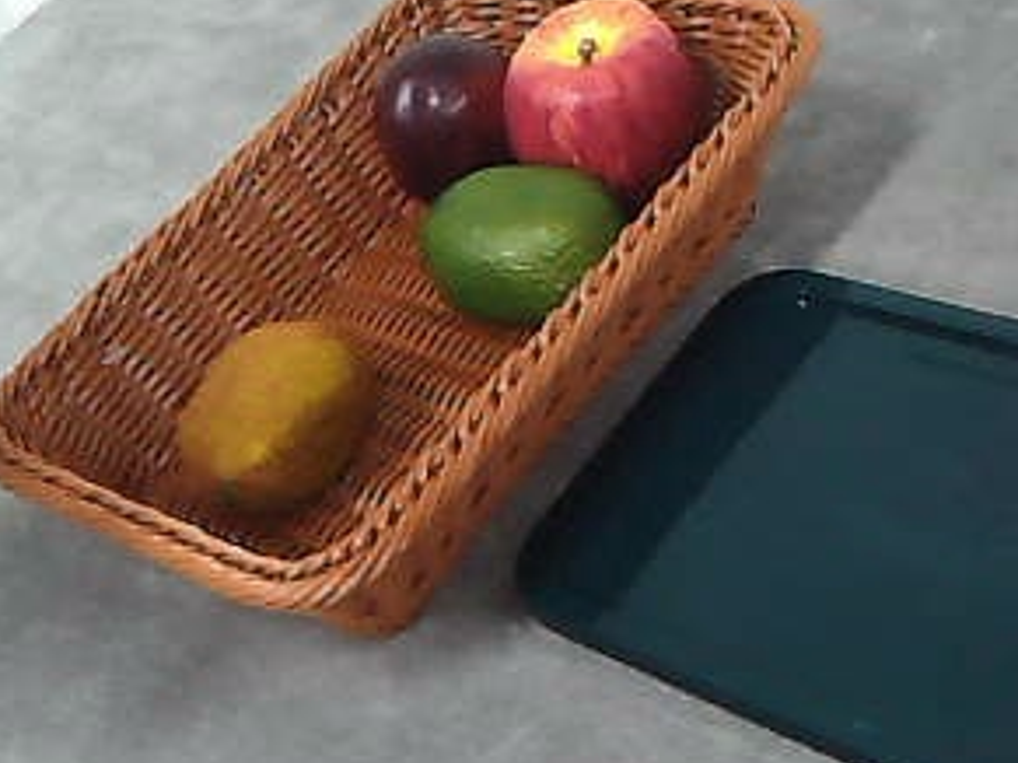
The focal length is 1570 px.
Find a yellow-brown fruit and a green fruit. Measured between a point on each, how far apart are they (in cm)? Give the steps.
Yellow-brown fruit: pixel (278, 407), depth ≈ 51.0 cm
Green fruit: pixel (522, 243), depth ≈ 52.0 cm
Offset in the image plane ≈ 9.7 cm
Depth offset = 52.0 - 51.0 = 1.0 cm
Total distance = √(offset in the image plane² + depth offset²) = √(9.7² + 1.0²) = 9.8 cm
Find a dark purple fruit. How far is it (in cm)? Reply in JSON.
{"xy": [442, 106], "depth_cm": 57.3}
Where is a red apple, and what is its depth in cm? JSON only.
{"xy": [606, 85], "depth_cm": 53.4}
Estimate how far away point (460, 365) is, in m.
0.562
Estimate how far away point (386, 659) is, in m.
0.500
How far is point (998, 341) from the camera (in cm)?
49.8
